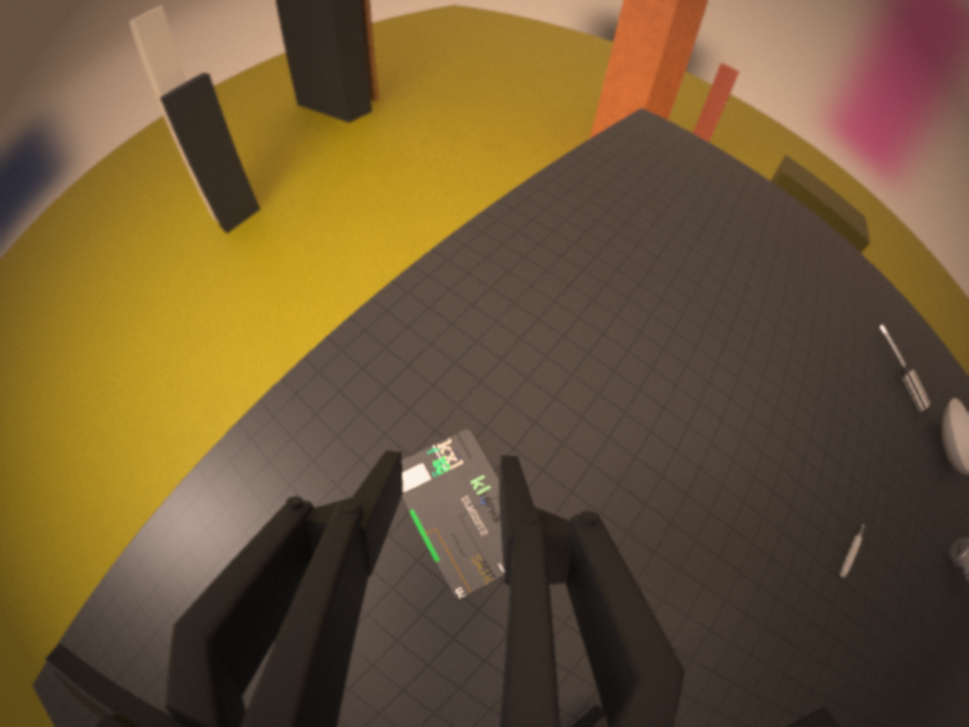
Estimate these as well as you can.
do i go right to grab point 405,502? No
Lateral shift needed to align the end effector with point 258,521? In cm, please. 12.5 to the left
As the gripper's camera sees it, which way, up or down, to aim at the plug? down
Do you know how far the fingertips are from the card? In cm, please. 8.9
